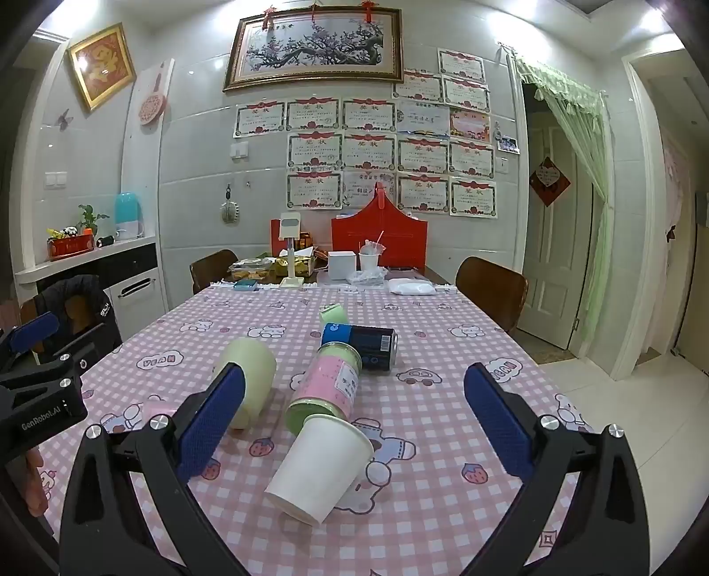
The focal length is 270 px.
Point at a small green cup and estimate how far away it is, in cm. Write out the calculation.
Location: (333, 316)
Endpoints: (319, 317), (345, 312)
Size in pixels = √((345 − 319)² + (317 − 312)²) = 26 px
Physical size ≈ 5.1 cm
Distance from the camera = focal length × physical size ÷ size in pixels = 270 × 5.1 ÷ 26 = 53.0 cm
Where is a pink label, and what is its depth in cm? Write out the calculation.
Location: (326, 386)
Endpoints: (304, 375), (355, 392)
Size in pixels = √((355 − 304)² + (392 − 375)²) = 54 px
Physical size ≈ 6.0 cm
Distance from the camera = focal length × physical size ÷ size in pixels = 270 × 6.0 ÷ 54 = 30.0 cm
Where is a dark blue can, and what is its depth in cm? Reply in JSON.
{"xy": [361, 346], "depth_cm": 39.9}
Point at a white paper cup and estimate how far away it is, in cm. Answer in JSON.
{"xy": [321, 470], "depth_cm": 17.9}
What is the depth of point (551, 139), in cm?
156.7
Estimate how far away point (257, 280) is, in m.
0.924
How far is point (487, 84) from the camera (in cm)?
109.1
